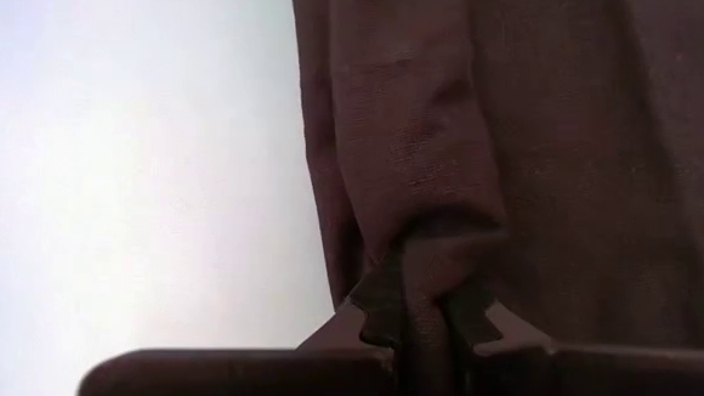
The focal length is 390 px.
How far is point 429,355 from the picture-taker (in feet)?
0.23

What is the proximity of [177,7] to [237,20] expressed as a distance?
3.1 centimetres

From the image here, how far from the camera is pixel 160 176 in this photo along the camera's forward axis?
0.558 ft

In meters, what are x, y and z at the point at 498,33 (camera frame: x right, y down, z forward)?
(0.049, -0.055, 0.131)

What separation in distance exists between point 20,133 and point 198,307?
131 mm

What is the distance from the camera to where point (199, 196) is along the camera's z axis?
16.4 cm

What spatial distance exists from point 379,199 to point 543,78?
72mm

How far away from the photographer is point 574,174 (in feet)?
0.41

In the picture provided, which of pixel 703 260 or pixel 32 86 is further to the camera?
pixel 32 86

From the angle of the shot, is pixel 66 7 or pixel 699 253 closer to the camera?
pixel 699 253

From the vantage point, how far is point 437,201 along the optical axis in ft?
0.35

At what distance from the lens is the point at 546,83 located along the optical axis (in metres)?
0.13

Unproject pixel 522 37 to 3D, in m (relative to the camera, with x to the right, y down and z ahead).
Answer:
(0.058, -0.054, 0.131)

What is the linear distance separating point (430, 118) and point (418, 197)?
0.03m

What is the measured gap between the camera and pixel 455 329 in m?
0.06

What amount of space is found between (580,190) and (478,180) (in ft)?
0.13

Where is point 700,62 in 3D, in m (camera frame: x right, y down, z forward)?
(0.110, -0.043, 0.119)

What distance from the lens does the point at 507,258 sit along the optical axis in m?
0.13

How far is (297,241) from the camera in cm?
15.0

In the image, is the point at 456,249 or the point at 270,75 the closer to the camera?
the point at 456,249

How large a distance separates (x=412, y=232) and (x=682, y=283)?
9.0 cm
